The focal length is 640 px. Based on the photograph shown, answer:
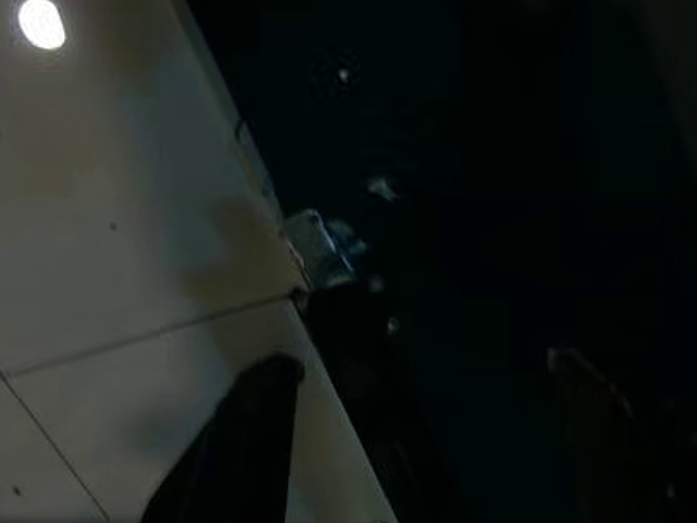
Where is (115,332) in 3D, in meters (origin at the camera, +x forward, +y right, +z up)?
(0.893, -0.323, -0.099)

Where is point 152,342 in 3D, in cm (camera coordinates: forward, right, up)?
(90.1, -27.3, -11.4)

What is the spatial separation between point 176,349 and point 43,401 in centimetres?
24.0

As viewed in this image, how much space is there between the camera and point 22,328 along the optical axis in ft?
2.962

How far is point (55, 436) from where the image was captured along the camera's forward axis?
994 mm

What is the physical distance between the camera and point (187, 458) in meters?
0.085

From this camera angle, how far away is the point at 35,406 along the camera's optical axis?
0.965m

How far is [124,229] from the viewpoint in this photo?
0.841 metres

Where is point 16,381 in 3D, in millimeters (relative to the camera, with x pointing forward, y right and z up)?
(953, -491, -178)

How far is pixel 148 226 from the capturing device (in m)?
0.836

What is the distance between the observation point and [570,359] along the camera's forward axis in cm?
10.5

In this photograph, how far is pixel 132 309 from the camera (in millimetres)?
878

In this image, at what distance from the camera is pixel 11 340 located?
91.3 centimetres
